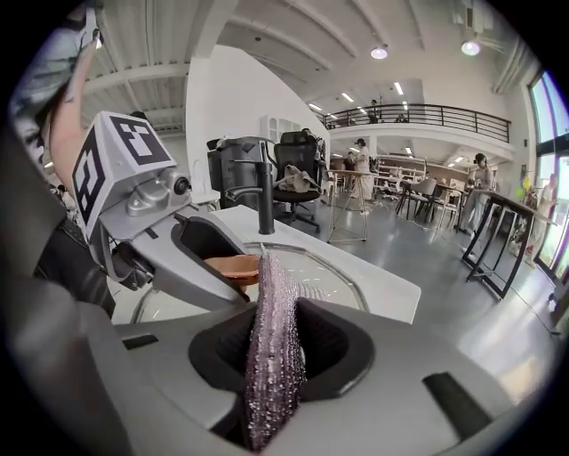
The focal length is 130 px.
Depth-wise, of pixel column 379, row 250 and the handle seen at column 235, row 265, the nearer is the handle seen at column 235, row 265.
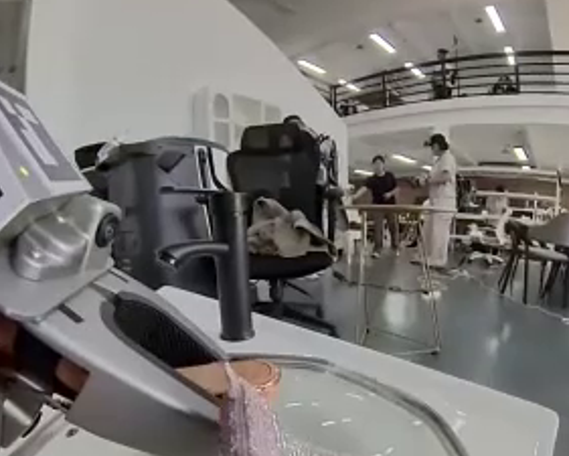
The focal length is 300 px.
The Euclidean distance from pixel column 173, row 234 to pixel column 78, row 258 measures 1.44 m.
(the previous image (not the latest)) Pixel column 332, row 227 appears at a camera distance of 1.44 m.
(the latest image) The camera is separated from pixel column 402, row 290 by 2.32 m.
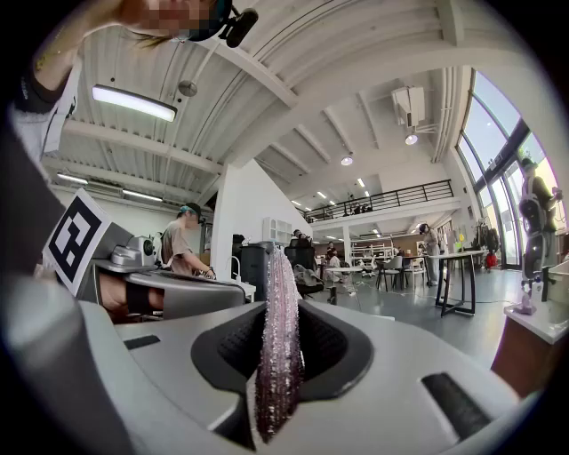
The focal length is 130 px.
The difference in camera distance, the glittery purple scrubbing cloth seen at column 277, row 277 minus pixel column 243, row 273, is -1.82 m.
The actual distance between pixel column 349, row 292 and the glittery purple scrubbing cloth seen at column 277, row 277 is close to 3.09 m.
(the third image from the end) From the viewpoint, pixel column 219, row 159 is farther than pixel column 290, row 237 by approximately 1.22 m.
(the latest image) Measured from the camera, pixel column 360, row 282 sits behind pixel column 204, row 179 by 0.69 m.
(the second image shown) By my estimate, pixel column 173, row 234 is 1.49 m from the camera.
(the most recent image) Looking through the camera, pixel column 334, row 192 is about 7.45 m away.
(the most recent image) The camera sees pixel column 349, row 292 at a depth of 2.55 m.
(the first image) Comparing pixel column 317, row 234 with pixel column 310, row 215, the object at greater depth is pixel column 310, row 215.
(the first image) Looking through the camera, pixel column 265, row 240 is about 0.32 m away.
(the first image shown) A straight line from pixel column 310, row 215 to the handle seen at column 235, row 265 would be 1.67 m long.
